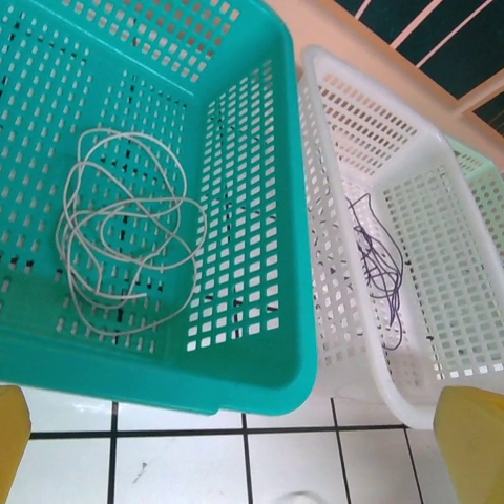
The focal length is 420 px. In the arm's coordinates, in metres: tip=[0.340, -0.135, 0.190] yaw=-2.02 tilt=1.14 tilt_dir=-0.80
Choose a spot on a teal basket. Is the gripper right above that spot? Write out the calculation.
Teal basket: pixel (0, 83)
Spot straight below the gripper: (28, 464)
Error right in the image ≈ -0.081 m
Error up in the image ≈ 0.241 m
Image right, in the arm's axes = (cos(yaw), sin(yaw)) = (cos(-2.02), sin(-2.02)) = (-0.434, -0.901)
Image up, in the arm's axes = (-sin(yaw), cos(yaw)) = (0.901, -0.434)
Move = error right × image right + error up × image up = -0.081 × (-0.434, -0.901) + 0.241 × (0.901, -0.434) = (0.252, -0.032) m
New position = tip + move = (0.340, -0.135) + (0.252, -0.032) = (0.592, -0.167) m
Distance to move = √(0.252² + (-0.032)²) = 0.254 m
Lined up (within 0.02 m)? 0.254 ≥ 0.02, so no
